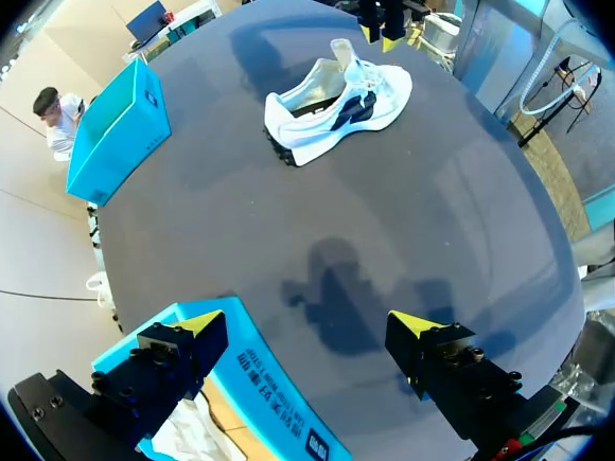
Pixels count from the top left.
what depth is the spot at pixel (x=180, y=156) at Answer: Close to 16.1 inches.
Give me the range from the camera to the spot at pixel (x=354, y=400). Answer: 10.5 inches.
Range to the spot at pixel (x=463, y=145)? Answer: Its depth is about 12.6 inches.
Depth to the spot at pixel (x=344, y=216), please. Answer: About 12.9 inches.
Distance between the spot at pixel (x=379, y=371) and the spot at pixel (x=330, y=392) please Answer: 3.2 inches or so.
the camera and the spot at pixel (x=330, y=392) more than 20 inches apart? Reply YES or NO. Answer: NO.
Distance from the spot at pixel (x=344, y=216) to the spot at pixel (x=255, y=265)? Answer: I get 6.0 inches.
